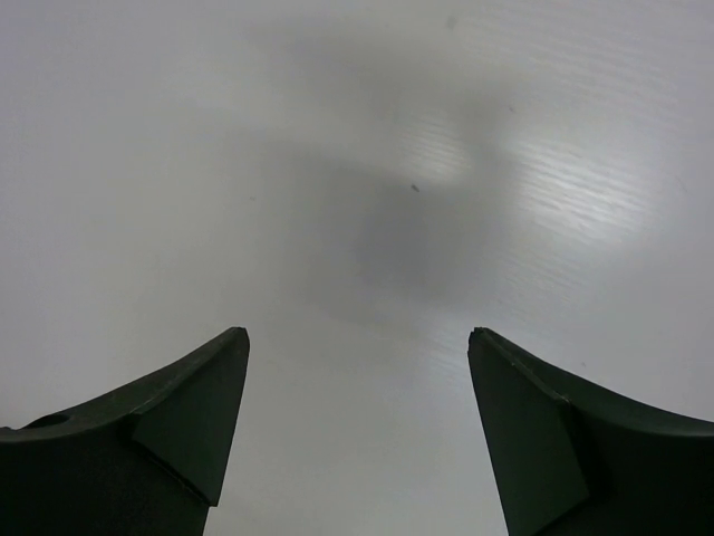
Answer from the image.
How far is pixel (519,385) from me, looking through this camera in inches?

About 4.0 inches from the camera.

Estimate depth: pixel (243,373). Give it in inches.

Roughly 5.7 inches.

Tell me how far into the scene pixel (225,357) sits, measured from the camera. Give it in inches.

The depth is 4.9 inches.

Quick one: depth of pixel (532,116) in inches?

9.3 inches, roughly.

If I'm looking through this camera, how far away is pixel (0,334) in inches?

Around 14.7 inches.

